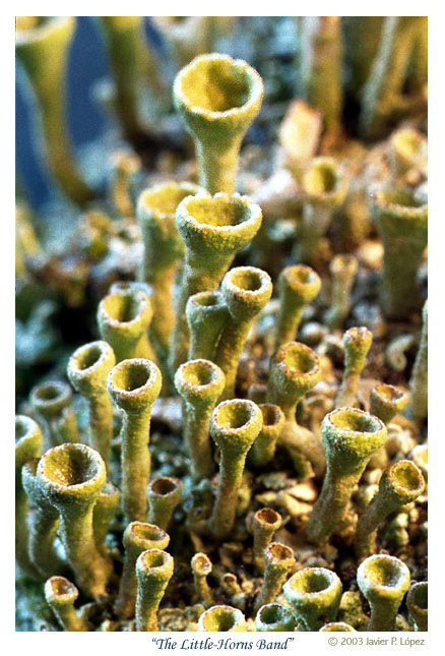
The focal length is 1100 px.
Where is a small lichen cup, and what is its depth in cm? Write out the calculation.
Location: (207, 250)
Edge pixels: (171, 370), (228, 193)
Size in pixels = sqrt((228 - 171)^2 + (370 - 193)^2) = 186 px
Real size ≈ 1.2 cm
Depth = focal length * real size / size in pixels = 1100 * 1.2 / 186 = 7.1 cm
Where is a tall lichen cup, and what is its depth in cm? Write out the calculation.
Location: (161, 253)
Edge pixels: (161, 359), (163, 184)
Size in pixels = sqrt((163 - 161)^2 + (359 - 184)^2) = 175 px
Real size ≈ 1.3 cm
Depth = focal length * real size / size in pixels = 1100 * 1.3 / 175 = 8.2 cm
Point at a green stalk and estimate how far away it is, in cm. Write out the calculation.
Location: (51, 96)
Edge pixels: (41, 24), (71, 199)
Size in pixels = sqrt((71 - 41)^2 + (199 - 24)^2) = 178 px
Real size ≈ 1.8 cm
Depth = focal length * real size / size in pixels = 1100 * 1.8 / 178 = 11.1 cm
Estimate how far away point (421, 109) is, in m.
0.10
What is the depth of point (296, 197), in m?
0.10
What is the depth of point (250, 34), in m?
0.13
